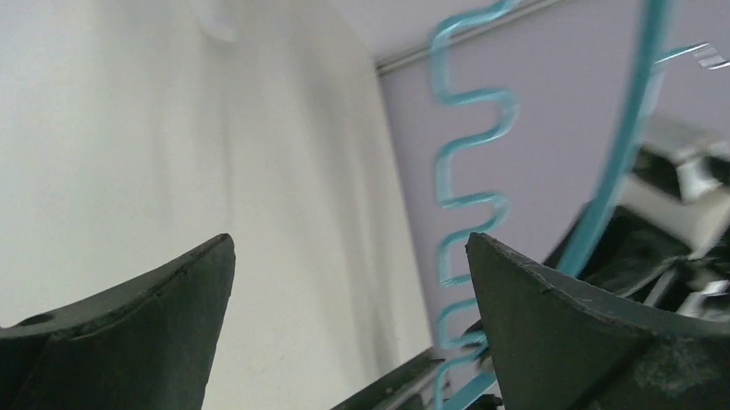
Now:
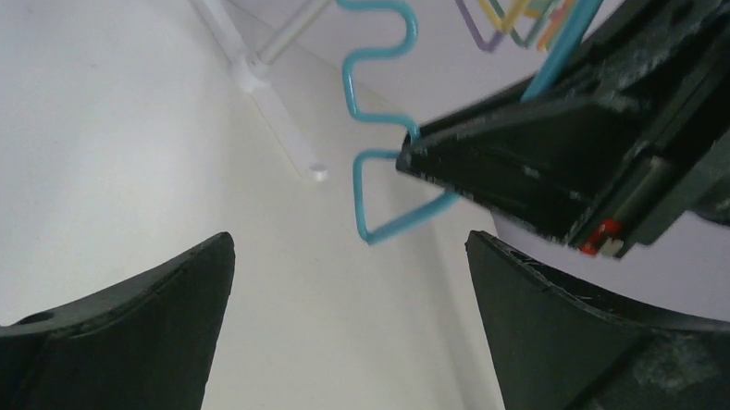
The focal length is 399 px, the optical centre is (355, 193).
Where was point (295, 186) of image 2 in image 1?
[197, 40]
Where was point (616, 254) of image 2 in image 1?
moved
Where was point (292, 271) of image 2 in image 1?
[197, 151]
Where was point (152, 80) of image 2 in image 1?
out of view
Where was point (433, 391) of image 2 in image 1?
[339, 290]
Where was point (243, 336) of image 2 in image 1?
[136, 230]
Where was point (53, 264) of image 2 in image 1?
out of view
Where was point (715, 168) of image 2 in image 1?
moved
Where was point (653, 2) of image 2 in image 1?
moved
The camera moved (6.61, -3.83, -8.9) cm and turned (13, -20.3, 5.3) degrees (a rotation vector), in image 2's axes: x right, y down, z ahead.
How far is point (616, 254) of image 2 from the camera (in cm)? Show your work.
In image 1: it moved, so can't triangulate
Depth by eye ≈ 15.9 cm
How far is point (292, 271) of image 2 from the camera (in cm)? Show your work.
In image 1: (197, 151)
Lens distortion: small
Without the rotation = (197, 151) rotated by (-13, 20.3, -5.3) degrees = (347, 250)
Disparity in x = 347 − 292 = 55 px
Pixels from centre = 347 − 355 = -8 px
Depth = (focal length × move right − pixels from centre × move ahead) / disparity = (399 × 6.61 − (-8) × (-8.9)) / 55 = (2637.39 − 71.2) / 55 = 2566.19 / 55 = 46.7 cm
